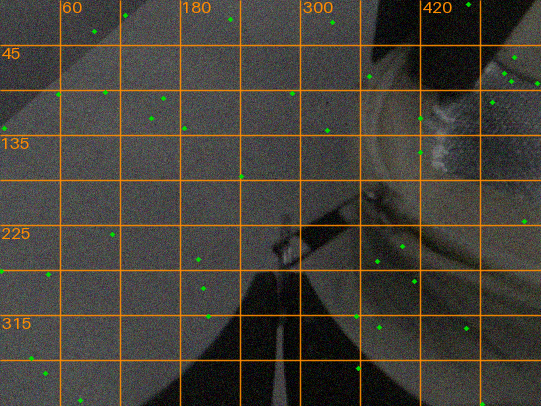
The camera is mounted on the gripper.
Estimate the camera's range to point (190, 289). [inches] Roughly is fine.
7 inches.
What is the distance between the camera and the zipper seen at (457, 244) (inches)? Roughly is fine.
3 inches.
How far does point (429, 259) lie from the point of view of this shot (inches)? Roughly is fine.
3 inches.
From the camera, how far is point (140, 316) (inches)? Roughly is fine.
7 inches.
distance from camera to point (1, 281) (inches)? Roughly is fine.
7 inches.
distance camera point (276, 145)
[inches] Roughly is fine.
8 inches.
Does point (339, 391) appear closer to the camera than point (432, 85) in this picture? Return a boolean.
True
